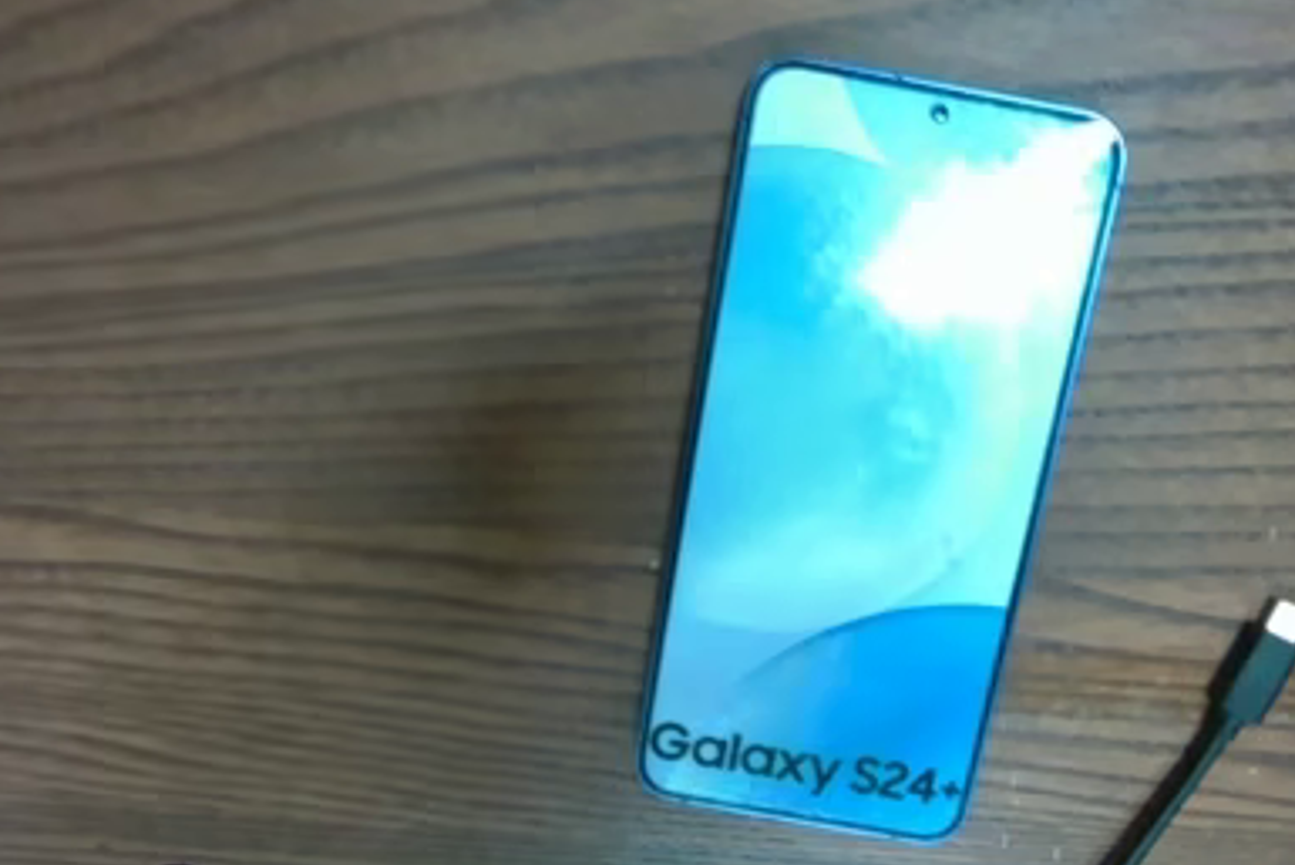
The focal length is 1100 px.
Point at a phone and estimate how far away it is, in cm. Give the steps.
Location: (919, 220)
Opposite edges: (805, 820), (943, 86)
Span in the image = √((943 − 805)² + (820 − 86)²) = 747 px
Actual span ≈ 15.7 cm
Depth = focal length × actual span / span in the image = 1100 × 15.7 / 747 = 23.1 cm
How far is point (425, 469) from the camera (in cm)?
23.8
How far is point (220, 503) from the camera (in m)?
0.240
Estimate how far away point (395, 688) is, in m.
0.249
